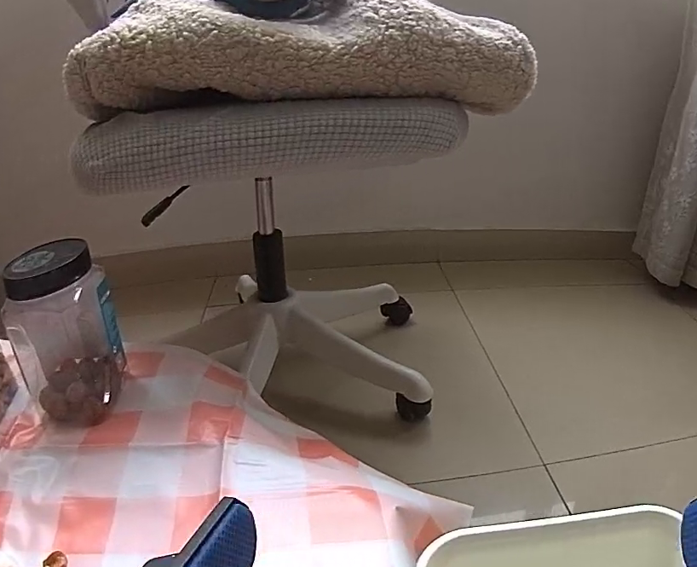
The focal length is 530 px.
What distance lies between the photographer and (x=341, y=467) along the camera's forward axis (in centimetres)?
42.9

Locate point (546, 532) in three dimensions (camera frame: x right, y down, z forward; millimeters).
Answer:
(140, 182, 334)

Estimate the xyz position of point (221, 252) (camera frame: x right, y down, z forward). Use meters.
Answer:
(-0.339, -0.086, 1.375)

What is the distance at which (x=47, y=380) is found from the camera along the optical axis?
0.455 m

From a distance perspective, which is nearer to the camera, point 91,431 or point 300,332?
point 91,431

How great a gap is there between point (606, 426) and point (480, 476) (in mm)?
262

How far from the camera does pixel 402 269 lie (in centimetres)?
138.8

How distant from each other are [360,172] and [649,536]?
1124 millimetres

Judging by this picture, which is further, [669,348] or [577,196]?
[577,196]

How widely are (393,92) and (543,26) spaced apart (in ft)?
2.838

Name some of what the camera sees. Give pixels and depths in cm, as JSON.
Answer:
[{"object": "grey office chair", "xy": [266, 134], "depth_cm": 51.6}]

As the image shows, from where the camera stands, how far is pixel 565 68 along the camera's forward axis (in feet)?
3.993

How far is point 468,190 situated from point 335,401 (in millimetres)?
725

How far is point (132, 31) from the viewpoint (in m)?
0.490

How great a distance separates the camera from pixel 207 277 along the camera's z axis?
1.386 metres

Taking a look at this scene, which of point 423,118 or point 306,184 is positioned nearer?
point 423,118

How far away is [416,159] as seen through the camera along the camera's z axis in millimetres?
598

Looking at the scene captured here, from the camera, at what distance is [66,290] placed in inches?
16.83
